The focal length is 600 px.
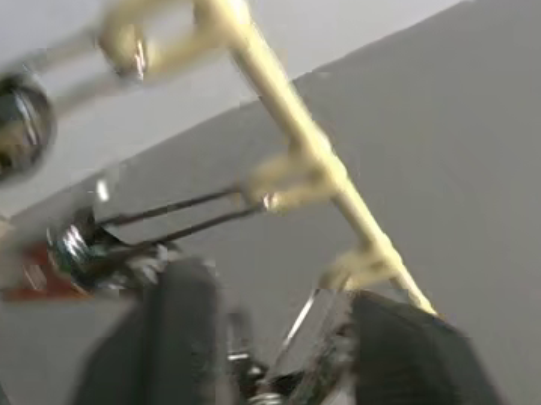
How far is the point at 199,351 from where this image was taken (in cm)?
7.3

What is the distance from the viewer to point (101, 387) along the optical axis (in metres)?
0.068

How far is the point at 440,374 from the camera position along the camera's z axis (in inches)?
3.05

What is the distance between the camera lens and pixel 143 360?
0.070 meters

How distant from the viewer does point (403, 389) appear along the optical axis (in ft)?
0.267

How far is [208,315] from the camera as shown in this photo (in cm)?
8.0
